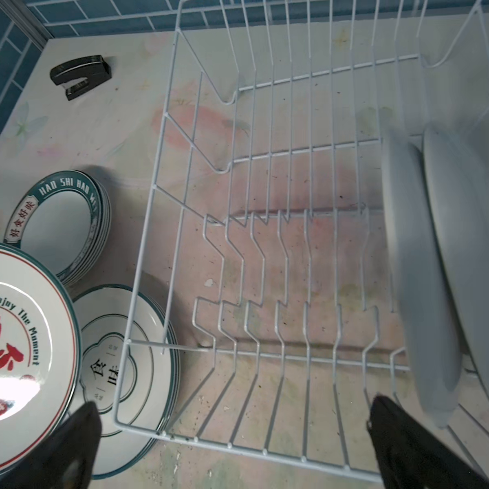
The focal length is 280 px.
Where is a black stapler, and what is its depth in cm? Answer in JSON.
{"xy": [90, 68], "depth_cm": 50.9}
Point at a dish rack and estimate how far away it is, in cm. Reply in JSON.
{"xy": [302, 199], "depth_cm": 34.9}
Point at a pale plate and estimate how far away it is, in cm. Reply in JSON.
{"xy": [413, 257], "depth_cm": 13.7}
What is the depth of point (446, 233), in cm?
14.0
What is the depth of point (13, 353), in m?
0.259
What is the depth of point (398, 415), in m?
0.076
